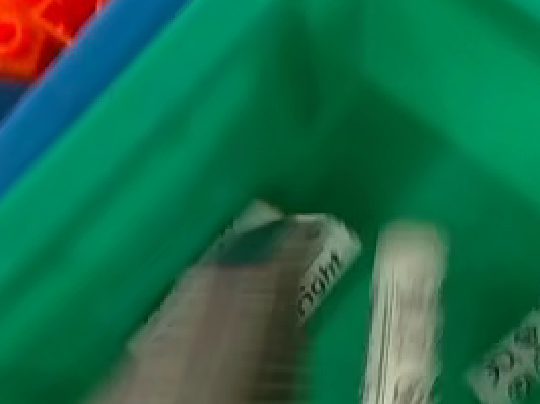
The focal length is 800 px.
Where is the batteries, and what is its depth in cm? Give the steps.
Position in the image: (400, 362)
Edge pixels: (367, 357), (440, 365)
Size in pixels = sqrt((440 - 367)**2 + (365 - 357)**2) = 73 px
Physical size ~ 1.6 cm
Depth = focal length * physical size / size in pixels = 800 * 1.6 / 73 = 17.5 cm
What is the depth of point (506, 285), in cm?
20.2
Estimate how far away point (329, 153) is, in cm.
20.8
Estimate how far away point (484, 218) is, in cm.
20.6
